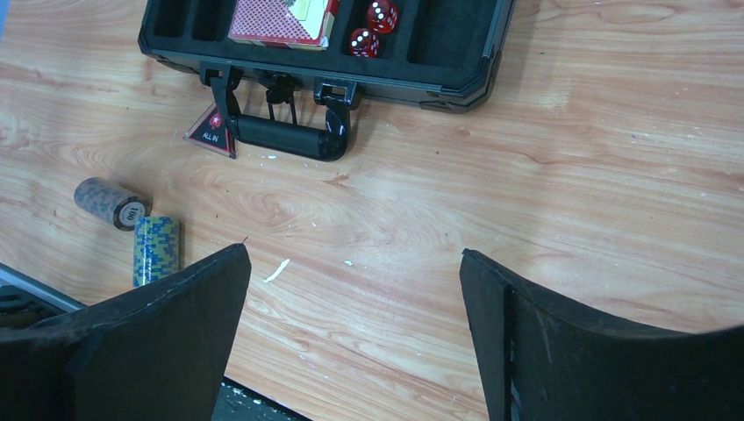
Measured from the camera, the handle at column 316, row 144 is three hundred eleven millimetres away.
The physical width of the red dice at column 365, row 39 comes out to twenty-two millimetres.
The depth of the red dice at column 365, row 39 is two hundred seventy-six millimetres.
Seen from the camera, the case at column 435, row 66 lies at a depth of two hundred seventy-five millimetres.
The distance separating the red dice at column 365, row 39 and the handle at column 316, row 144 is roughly eighty-nine millimetres.
